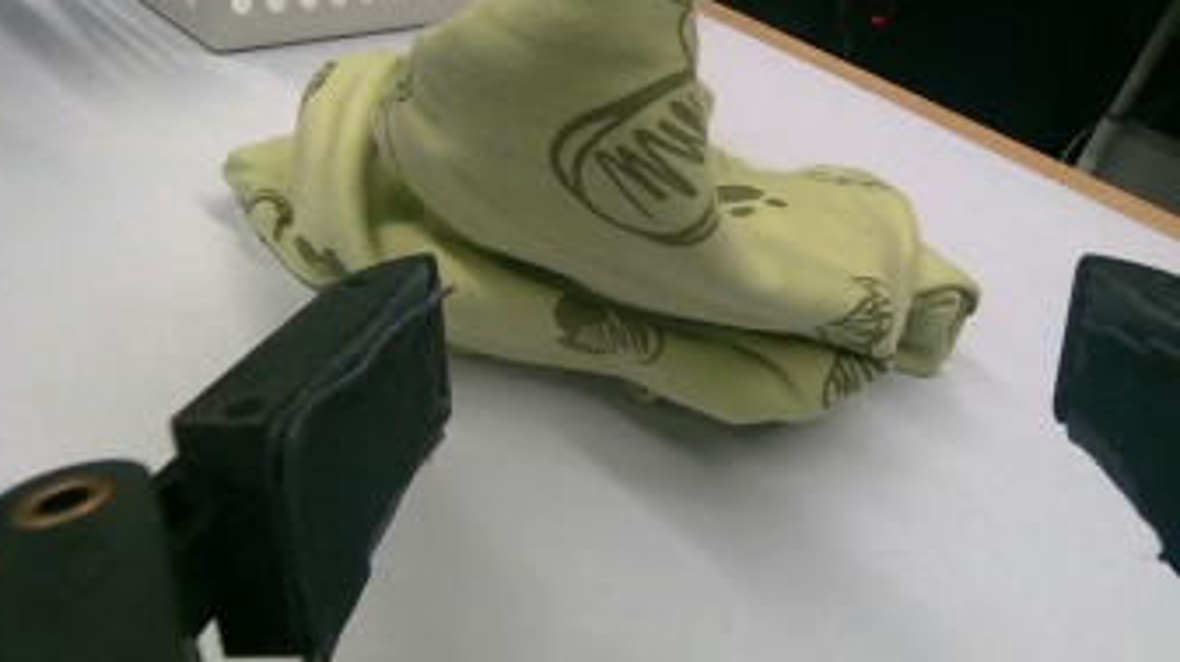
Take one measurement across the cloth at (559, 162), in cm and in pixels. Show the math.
True span: about 20.9 cm
Opposite edges: (305, 92), (963, 274)
Apparent span = sqrt((963 - 305)^2 + (274 - 92)^2) = 683 px
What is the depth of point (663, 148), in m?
0.132
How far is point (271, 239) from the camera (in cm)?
22.7
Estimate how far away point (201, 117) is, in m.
0.285
